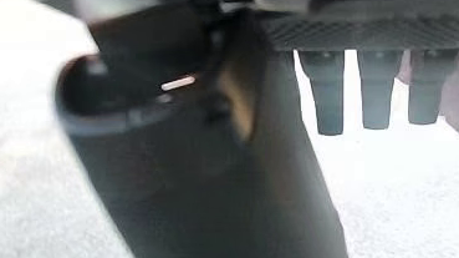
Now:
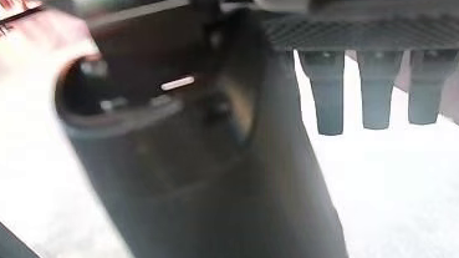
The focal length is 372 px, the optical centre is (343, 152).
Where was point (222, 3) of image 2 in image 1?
on the gripper
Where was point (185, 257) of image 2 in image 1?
on the gripper
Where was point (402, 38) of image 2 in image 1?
on the gripper
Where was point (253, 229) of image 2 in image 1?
on the gripper
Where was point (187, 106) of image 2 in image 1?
on the gripper
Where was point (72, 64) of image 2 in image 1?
on the gripper
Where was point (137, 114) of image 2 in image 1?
on the gripper
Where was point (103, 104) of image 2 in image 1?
on the gripper
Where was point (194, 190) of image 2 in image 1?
on the gripper
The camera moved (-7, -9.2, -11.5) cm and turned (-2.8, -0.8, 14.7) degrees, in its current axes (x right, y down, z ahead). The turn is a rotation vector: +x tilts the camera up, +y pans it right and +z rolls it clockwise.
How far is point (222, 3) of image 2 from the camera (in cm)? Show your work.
Match in image 1: it moves with the camera, so can't triangulate
Estimated depth ≈ 5.6 cm
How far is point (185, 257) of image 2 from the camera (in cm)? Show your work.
Match in image 1: it moves with the camera, so can't triangulate
Estimated depth ≈ 6.1 cm
